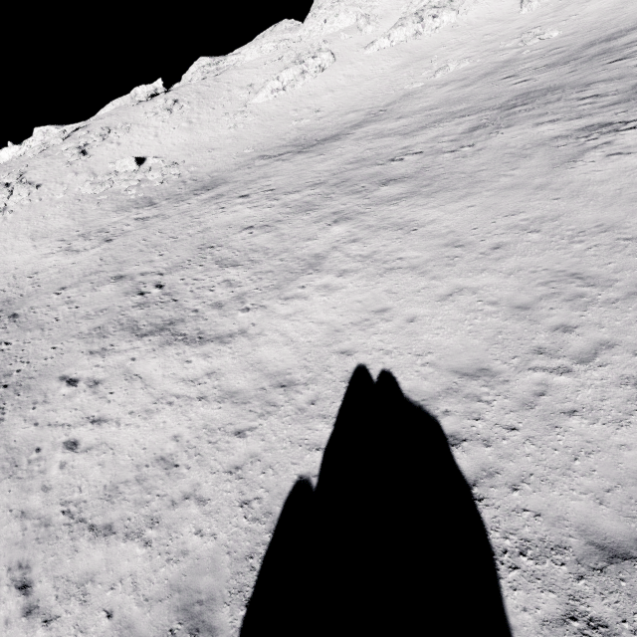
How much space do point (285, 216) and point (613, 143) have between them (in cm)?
1510

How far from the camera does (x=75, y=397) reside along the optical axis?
41.4 ft

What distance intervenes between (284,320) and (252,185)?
16.6 metres

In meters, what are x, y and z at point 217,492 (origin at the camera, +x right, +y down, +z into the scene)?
(-2.68, 4.61, 8.45)

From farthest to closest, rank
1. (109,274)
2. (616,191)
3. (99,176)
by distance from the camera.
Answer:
1. (99,176)
2. (109,274)
3. (616,191)

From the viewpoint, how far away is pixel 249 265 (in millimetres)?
16312

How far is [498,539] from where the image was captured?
583cm

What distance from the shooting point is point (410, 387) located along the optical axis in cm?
887

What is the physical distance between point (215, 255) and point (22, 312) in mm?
12457

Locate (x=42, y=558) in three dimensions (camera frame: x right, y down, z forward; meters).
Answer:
(-7.26, 6.32, 8.38)

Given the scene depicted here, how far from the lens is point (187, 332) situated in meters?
13.8

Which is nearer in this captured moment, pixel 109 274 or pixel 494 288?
pixel 494 288

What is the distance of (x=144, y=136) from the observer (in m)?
39.5

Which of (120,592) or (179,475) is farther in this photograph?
(179,475)

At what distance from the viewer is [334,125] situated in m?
32.2

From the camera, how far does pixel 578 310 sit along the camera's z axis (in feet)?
27.6

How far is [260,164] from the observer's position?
29.5m

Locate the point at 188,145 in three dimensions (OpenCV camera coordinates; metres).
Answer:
(-15.22, -20.23, 37.31)

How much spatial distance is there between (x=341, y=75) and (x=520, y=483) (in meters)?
47.9

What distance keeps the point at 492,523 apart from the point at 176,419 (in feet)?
30.5

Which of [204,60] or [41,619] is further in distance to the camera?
[204,60]

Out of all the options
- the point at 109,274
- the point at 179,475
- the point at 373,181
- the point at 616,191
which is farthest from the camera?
the point at 109,274

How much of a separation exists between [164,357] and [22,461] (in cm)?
549
